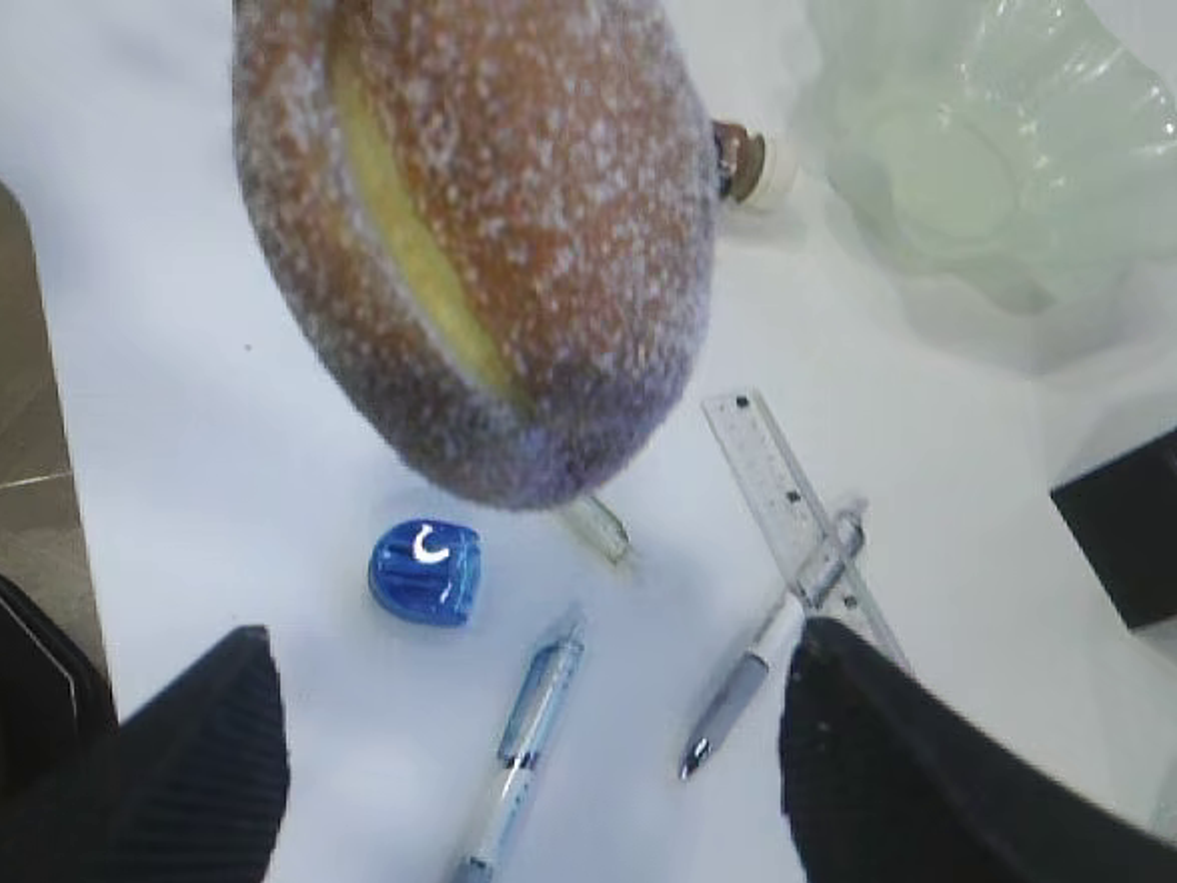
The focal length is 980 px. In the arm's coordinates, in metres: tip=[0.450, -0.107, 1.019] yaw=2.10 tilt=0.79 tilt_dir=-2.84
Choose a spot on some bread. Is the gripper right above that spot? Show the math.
Bread: pixel (481, 179)
Going straight down, the gripper lands at: (357, 738)
Error right in the image ≈ -0.011 m (measured in the arm's xy plane; from this camera angle, the point appears right of the landing spot)
Error up in the image ≈ 0.052 m
Image right, in the arm's axes = (cos(yaw), sin(yaw)) = (cos(2.10), sin(2.10)) = (-0.505, 0.863)
Image up, in the arm's axes = (-sin(yaw), cos(yaw)) = (-0.863, -0.505)
Move = error right · image right + error up · image up = -0.011 · (-0.505, 0.863) + 0.052 · (-0.863, -0.505) = (-0.039, -0.036) m
New position = tip + move = (0.450, -0.107) + (-0.039, -0.036) = (0.411, -0.143) m
Distance to move = √((-0.039)² + (-0.036)²) = 0.053 m
Lined up (within 0.02 m)? 0.053 ≥ 0.02, so no
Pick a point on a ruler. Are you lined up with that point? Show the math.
Ruler: pixel (797, 525)
Going straight down, the gripper lands at: (357, 738)
Error right in the image ≈ 0.182 m
Error up in the image ≈ 0.088 m
Image right, in the arm's axes = (cos(yaw), sin(yaw)) = (cos(2.10), sin(2.10)) = (-0.505, 0.863)
Image up, in the arm's axes = (-sin(yaw), cos(yaw)) = (-0.863, -0.505)
Move = error right · image right + error up · image up = 0.182 · (-0.505, 0.863) + 0.088 · (-0.863, -0.505) = (-0.168, 0.113) m
New position = tip + move = (0.450, -0.107) + (-0.168, 0.113) = (0.282, 0.006) m
Distance to move = √((-0.168)² + 0.113²) = 0.202 m
Lined up (within 0.02 m)? 0.202 ≥ 0.02, so no
